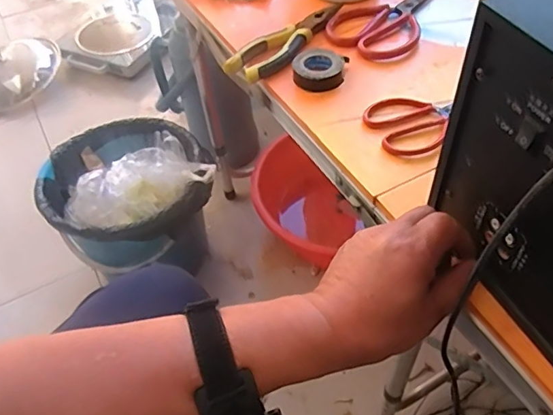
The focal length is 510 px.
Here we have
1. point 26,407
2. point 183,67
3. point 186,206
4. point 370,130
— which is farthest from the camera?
point 183,67

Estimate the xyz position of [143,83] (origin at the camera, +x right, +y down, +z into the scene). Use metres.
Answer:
(-0.379, -0.356, 1.504)

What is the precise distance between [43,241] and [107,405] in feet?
3.728

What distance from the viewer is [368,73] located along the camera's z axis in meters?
0.556

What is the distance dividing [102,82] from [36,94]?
17.9 centimetres

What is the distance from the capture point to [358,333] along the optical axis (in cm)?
32.5

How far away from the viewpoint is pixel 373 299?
1.070 feet

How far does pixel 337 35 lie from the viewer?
24.09 inches

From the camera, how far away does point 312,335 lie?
1.052 feet

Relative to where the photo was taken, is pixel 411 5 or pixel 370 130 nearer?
pixel 370 130

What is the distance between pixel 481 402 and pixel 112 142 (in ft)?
2.668

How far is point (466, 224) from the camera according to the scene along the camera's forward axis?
363 mm

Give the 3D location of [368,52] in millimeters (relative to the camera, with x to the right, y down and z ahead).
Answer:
(104, -175, 575)

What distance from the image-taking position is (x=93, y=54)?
155.1cm

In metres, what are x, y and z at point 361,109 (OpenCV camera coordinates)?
(0.085, -0.098, 0.511)

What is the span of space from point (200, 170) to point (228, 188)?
27.7 centimetres

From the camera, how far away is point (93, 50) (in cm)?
159.4

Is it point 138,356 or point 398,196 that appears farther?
point 398,196

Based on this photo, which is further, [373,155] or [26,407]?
[373,155]

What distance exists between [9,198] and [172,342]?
4.069ft

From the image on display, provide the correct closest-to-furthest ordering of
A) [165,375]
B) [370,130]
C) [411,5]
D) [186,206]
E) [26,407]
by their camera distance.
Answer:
[26,407], [165,375], [370,130], [411,5], [186,206]

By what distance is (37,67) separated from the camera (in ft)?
4.757

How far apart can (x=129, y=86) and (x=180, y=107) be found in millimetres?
392
